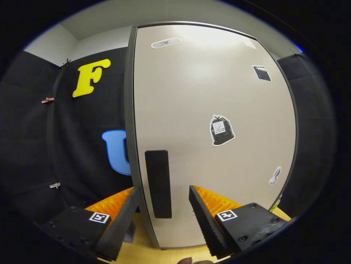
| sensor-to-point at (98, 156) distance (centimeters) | 58.7 |
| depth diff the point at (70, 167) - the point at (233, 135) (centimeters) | 33.7 |
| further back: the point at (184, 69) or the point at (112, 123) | point at (112, 123) |
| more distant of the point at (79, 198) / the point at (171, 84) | point at (79, 198) |
